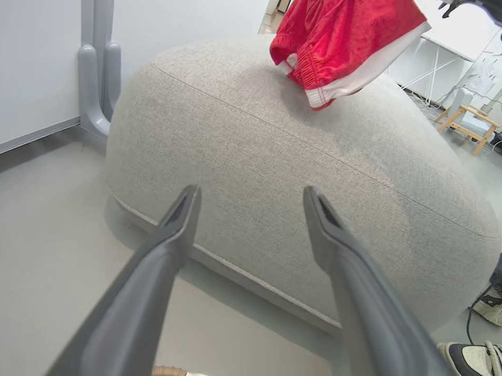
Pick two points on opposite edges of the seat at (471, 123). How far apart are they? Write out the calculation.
Physical span ≈ 56.7 cm
Edges: (449, 107), (490, 138)
Span in pixels = sqrt((490 - 449)^2 + (138 - 107)^2) = 51 px
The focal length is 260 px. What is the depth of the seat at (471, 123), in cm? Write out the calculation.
Depth = focal length * physical span / span in pixels = 260 * 56.7 / 51 = 289.1 cm
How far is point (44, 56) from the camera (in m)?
0.426
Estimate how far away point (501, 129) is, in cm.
299.6
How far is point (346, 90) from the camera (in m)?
0.265
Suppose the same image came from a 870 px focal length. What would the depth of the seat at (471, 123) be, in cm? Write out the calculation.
Depth = focal length * physical span / span in pixels = 870 * 56.7 / 51 = 967.2 cm
